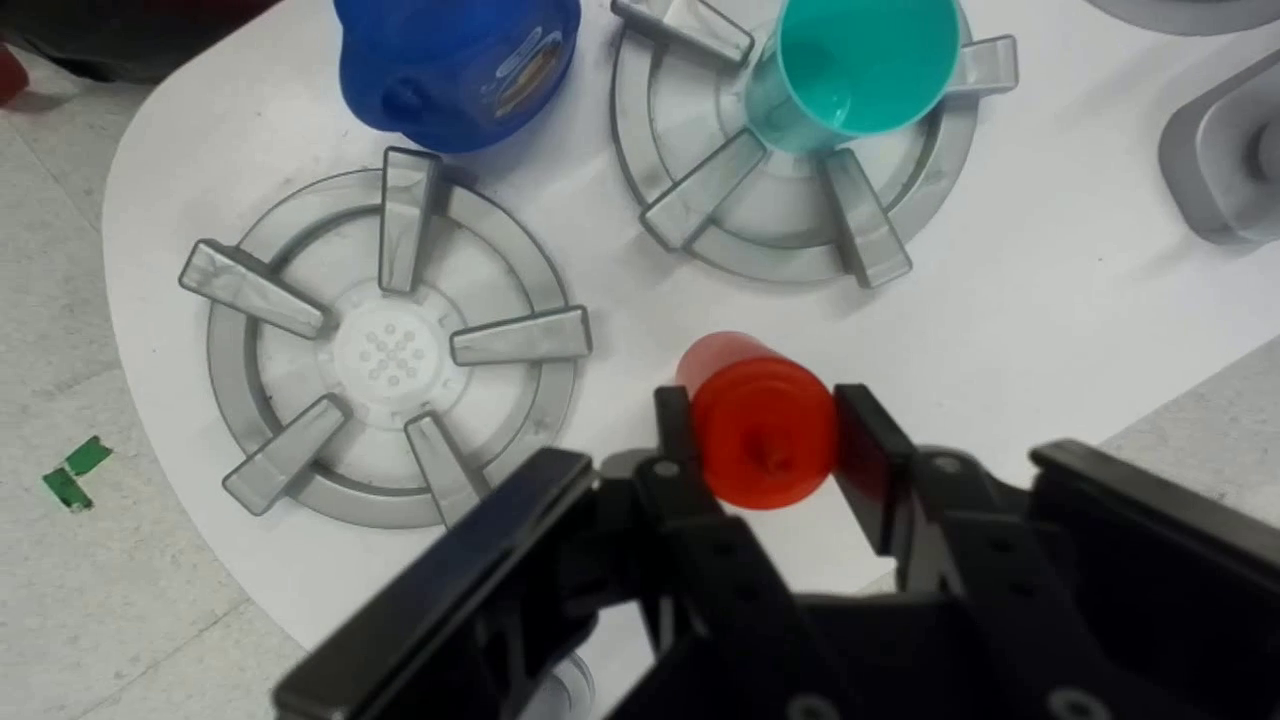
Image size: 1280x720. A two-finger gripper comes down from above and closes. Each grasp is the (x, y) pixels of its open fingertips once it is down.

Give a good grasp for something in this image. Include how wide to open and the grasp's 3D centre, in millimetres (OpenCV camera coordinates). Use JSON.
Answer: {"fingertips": [[516, 284], [529, 390]], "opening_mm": 38, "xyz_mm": [-42, -8, 262]}

